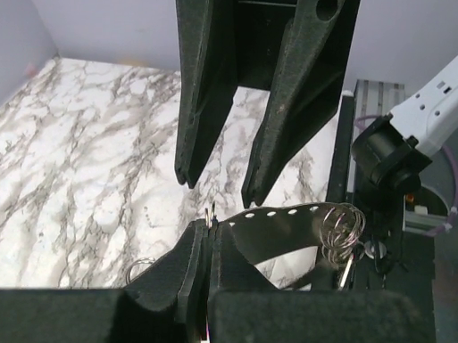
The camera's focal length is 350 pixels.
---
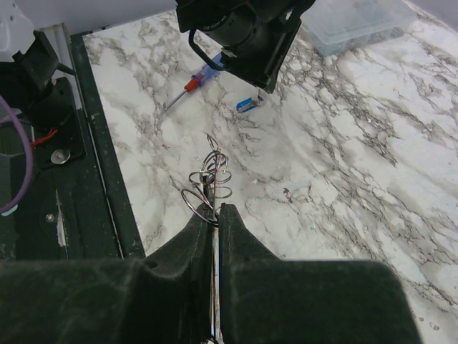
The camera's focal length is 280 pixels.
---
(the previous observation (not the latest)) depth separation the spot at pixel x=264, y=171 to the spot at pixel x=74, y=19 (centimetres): 68
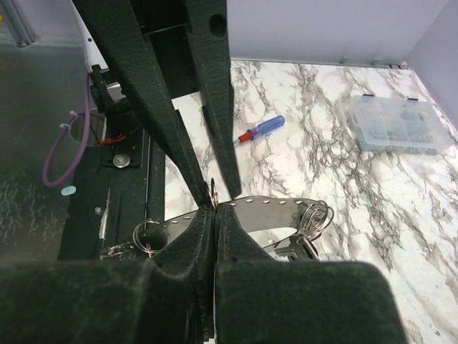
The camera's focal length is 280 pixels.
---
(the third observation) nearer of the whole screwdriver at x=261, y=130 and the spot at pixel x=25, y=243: spot at pixel x=25, y=243
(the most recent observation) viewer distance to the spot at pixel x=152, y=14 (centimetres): 13
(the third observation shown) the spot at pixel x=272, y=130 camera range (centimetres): 61
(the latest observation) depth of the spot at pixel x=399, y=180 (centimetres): 58
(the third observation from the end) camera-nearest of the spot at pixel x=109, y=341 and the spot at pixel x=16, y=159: spot at pixel x=109, y=341
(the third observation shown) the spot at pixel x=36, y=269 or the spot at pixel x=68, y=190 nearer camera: spot at pixel x=36, y=269
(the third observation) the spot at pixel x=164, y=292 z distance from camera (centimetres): 4
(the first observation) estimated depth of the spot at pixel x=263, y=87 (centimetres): 20
